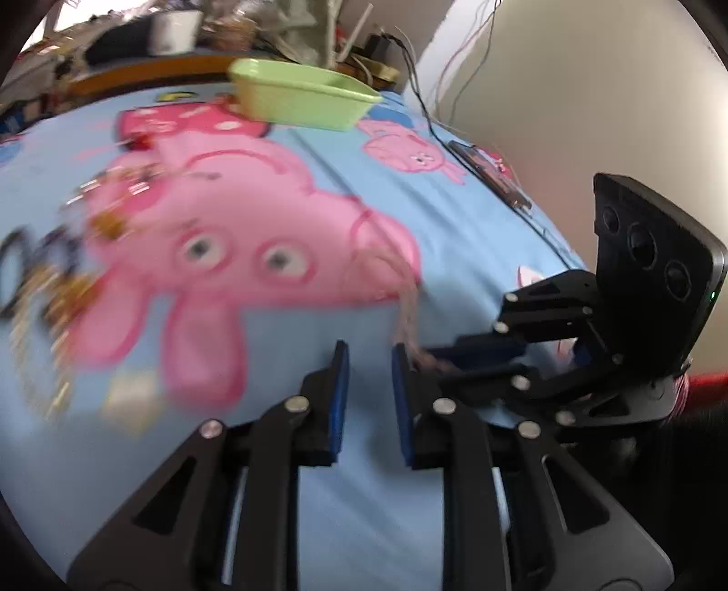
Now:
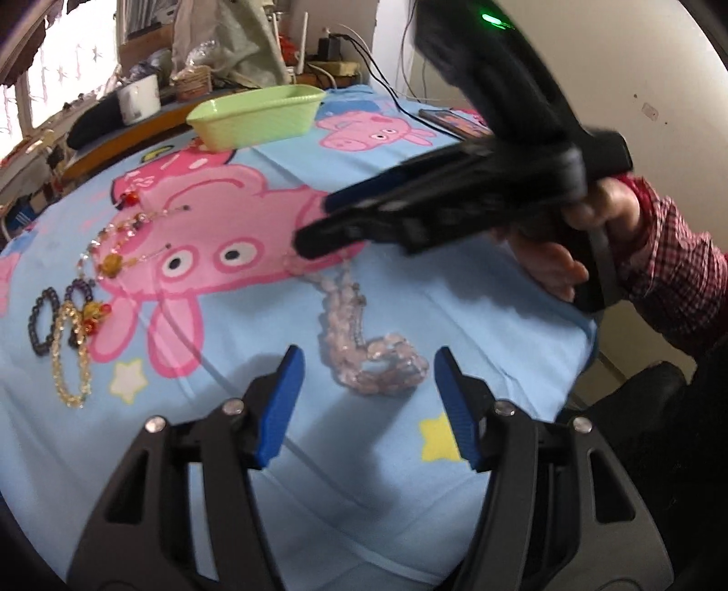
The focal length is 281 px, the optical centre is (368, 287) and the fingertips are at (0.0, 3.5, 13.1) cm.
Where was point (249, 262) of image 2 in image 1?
[299, 279]
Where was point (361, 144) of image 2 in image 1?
[403, 164]
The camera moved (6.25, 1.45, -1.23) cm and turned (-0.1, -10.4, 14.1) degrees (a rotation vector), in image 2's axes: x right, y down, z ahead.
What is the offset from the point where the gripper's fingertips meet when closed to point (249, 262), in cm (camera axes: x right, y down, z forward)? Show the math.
In image 1: (299, 279)
Lens distortion: too large to triangulate
Depth ≈ 16.0 cm
Right of the camera ≈ -7.3 cm
Down from the camera ≈ -1.5 cm
From the fingertips = (right, down, depth) - fingertips = (-7.3, -1.5, 16.0) - (0.0, 3.5, 13.1) = (-7.3, -5.0, 2.9) cm
Would the fingertips close on that exact spot? no
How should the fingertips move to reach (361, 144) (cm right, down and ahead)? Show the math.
In image 1: (403, 164)
Lens distortion: small
With the camera's turn undone = (403, 164) rotated by (0.1, 10.4, -14.1) degrees = (423, 148)
Shift in x = 423 - 361 = 62 px
Pixels from centre = 423 - 368 = 55 px
Depth = (focal length · move right - pixels from centre · move ahead) / shift = (281 · 6.25 - 55 · (-1.23)) / 62 = (1756.25 - (-67.65)) / 62 = 1823.9 / 62 = 29.4 cm
Right of the camera ≈ -0.8 cm
Down from the camera ≈ -16.4 cm
From the fingertips = (right, down, depth) - fingertips = (-0.8, -16.4, 29.4) - (0.0, 3.5, 13.1) = (-0.8, -19.9, 16.3) cm
Would the fingertips close on that exact spot? no
